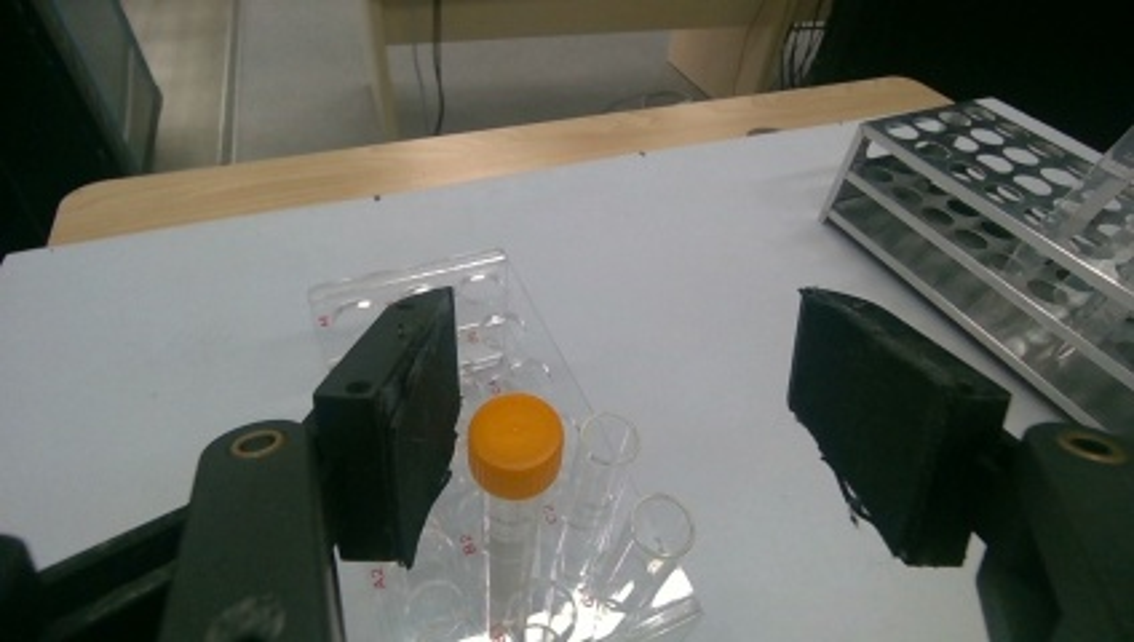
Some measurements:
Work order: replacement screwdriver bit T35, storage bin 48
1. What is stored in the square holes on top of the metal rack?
The holes are round, not square, and a clear tube sticks out of the rack.
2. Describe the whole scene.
Two dark gripper fingers reach over a table with a pale top and a wooden edge. Between them is a clear plastic rack holding transparent tubes, one with an orange cap, and a metal rack with round holes stands to the right. Beyond the table are a grey floor and some furniture.
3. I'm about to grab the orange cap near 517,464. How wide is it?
0.8in
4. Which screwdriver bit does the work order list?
The work order lists a T35 bit.
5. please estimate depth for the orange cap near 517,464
4.7in
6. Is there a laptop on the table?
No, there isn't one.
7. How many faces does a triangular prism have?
A triangular prism has five faces.
